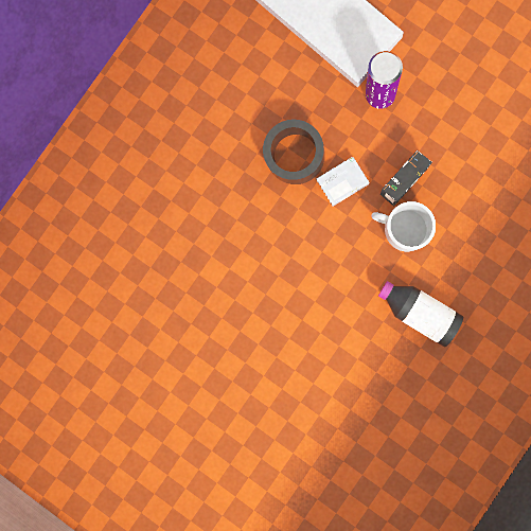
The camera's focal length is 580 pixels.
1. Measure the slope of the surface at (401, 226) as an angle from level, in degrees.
roughly 0 degrees
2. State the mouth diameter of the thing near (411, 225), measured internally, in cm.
roughly 7 cm
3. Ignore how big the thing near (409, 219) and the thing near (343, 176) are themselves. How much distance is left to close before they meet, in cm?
roughly 5 cm
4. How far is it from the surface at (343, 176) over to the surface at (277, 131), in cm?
roughly 14 cm
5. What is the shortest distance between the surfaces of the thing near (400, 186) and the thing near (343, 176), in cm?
roughly 3 cm
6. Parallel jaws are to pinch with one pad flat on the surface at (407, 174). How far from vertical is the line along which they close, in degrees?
roughly 0 degrees
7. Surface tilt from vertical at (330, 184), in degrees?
roughly 89 degrees
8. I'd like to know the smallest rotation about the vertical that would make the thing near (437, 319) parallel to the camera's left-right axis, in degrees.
roughly 32 degrees
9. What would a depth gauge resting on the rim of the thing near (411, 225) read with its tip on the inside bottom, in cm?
roughly 7 cm
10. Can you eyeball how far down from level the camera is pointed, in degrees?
roughly 82 degrees
